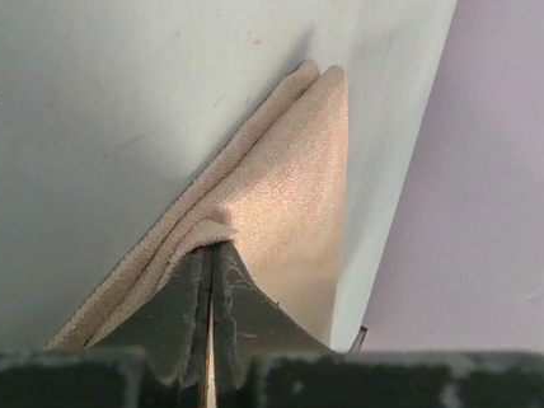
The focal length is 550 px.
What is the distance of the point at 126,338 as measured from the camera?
0.079 meters

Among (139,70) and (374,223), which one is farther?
(374,223)

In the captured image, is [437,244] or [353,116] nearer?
[353,116]

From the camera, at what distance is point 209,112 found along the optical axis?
0.449ft

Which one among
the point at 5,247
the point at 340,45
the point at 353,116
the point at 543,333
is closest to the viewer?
the point at 5,247

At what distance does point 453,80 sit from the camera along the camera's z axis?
0.577 meters

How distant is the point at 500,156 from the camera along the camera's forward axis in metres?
0.589

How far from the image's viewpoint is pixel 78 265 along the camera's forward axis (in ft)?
0.349

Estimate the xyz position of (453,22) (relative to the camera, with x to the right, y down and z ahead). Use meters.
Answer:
(0.178, -0.181, 0.554)

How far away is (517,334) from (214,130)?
62.1cm

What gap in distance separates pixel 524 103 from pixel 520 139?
1.44 inches

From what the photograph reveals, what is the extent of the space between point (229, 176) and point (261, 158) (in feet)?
0.044

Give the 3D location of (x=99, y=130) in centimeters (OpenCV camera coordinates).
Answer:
(-3.2, -1.4, 9.8)

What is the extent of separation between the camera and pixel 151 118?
4.46 inches

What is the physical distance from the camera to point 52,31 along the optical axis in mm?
80

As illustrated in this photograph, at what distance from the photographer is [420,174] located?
63.2cm

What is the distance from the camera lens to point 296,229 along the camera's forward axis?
0.202 metres

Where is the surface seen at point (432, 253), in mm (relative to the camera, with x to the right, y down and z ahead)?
(186, 58, 664)

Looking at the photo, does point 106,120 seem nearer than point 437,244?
Yes

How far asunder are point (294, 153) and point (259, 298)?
0.086 metres

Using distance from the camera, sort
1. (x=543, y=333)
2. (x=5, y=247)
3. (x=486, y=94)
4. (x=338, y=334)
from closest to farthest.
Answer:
1. (x=5, y=247)
2. (x=338, y=334)
3. (x=486, y=94)
4. (x=543, y=333)

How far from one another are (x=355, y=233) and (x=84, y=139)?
0.339m

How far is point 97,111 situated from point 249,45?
6.0cm
